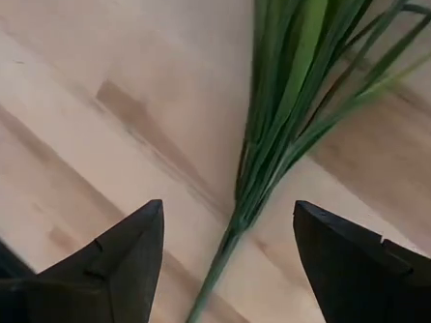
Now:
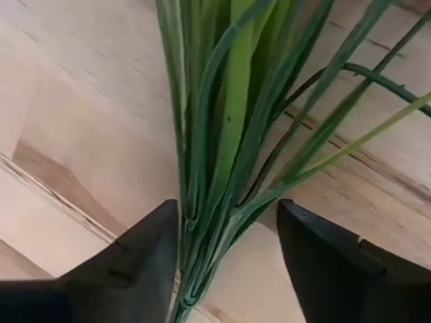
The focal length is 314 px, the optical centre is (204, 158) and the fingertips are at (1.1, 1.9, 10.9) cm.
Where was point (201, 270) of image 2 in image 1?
[256, 195]
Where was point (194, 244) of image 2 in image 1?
[255, 170]
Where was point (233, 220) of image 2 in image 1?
[289, 149]
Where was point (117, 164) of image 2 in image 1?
[191, 103]
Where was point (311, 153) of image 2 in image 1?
[366, 88]
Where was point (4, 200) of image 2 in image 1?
[84, 135]
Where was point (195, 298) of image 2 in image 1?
[248, 222]
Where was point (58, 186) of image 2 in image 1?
[135, 122]
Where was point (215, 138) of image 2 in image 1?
[288, 65]
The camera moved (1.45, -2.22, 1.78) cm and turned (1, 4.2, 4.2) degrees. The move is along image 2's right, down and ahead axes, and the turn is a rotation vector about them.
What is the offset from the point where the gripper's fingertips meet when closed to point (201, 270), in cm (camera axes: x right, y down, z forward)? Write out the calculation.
In image 1: (256, 195)
Lens distortion: small
With the camera's turn undone = (256, 195) rotated by (-1, -4.2, -4.2) degrees = (235, 197)
Shift in y = 197 − 270 = -73 px
Pixels from centre = 197 − 158 = 39 px
Depth = (focal length × move down − pixels from centre × move ahead) ÷ shift = (314 × (-2.22) − 39 × 1.78) ÷ (-73) = (-697.08 − 69.42) ÷ (-73) = -766.5 ÷ (-73) = 10.5 cm
Right of the camera = (x − centre x) × depth ÷ focal length = (201 − 204) × 10.5 ÷ 314 = -0.1 cm
Down from the camera = (y − centre y) × depth ÷ focal length = (270 − 158) × 10.5 ÷ 314 = 3.7 cm
Offset = (right, down, depth) − fingertips = (-0.1, 3.7, 10.5) − (1.1, 1.9, 10.9) = (-1.2, 1.8, -0.4) cm
Between the fingers? maybe
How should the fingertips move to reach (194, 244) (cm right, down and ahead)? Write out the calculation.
In image 1: (255, 170)
Lens distortion: small
With the camera's turn undone = (255, 170) rotated by (-1, -4.2, -4.2) degrees = (233, 172)
Shift in y = 172 − 244 = -72 px
Pixels from centre = 172 − 158 = 14 px
Depth = (focal length × move down − pixels from centre × move ahead) ÷ shift = (314 × (-2.22) − 14 × 1.78) ÷ (-72) = (-697.08 − 24.92) ÷ (-72) = -722 ÷ (-72) = 10.0 cm
Right of the camera = (x − centre x) × depth ÷ focal length = (194 − 204) × 10.0 ÷ 314 = -0.3 cm
Down from the camera = (y − centre y) × depth ÷ focal length = (244 − 158) × 10.0 ÷ 314 = 2.7 cm
Offset = (right, down, depth) − fingertips = (-0.3, 2.7, 10.0) − (1.1, 1.9, 10.9) = (-1.4, 0.8, -0.9) cm
Between the fingers? yes
